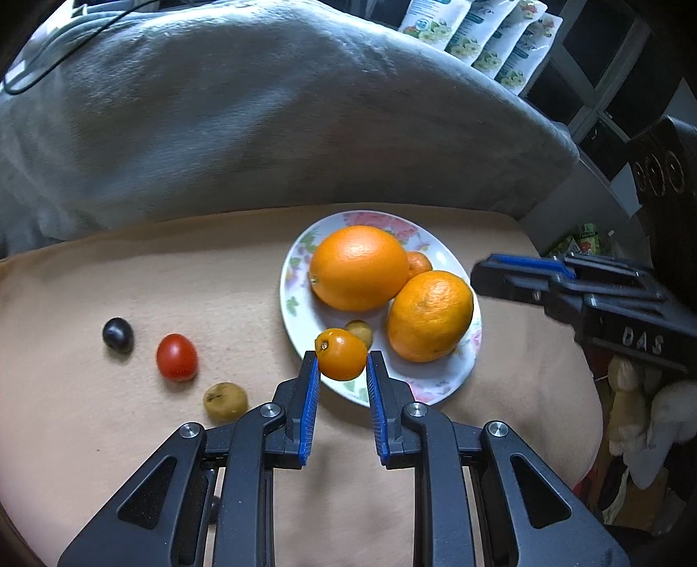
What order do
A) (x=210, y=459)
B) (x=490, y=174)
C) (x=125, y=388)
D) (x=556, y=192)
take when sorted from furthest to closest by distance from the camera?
(x=556, y=192)
(x=490, y=174)
(x=125, y=388)
(x=210, y=459)

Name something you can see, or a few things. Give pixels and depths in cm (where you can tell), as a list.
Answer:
- floral plate [296,279]: 20.0 cm
- dark grape [117,333]: 14.2 cm
- small mandarin [419,264]: 22.7 cm
- small olive-brown fruit [360,331]
- red tomato [176,357]: 14.7 cm
- grey blanket [261,122]: 14.8 cm

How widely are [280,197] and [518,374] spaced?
1.006 ft

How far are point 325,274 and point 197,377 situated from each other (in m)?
0.120

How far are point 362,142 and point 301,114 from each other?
2.39 inches

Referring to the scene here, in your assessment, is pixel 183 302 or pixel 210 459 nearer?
pixel 210 459

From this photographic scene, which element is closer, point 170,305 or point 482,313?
point 170,305

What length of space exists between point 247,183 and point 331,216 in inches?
3.15

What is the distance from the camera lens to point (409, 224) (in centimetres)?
25.9

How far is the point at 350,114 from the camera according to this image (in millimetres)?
166

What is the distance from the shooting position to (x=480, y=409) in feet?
0.693

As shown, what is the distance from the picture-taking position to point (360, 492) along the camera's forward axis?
15.5 centimetres

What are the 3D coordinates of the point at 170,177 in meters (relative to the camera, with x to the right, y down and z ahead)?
(-0.126, -0.081, 0.153)

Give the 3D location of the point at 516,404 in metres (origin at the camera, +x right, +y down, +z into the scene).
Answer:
(0.187, 0.124, 0.224)

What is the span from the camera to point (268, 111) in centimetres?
14.4

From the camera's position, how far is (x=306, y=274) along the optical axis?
209 mm

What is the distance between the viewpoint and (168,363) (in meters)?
0.143

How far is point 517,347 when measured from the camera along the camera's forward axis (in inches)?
10.28
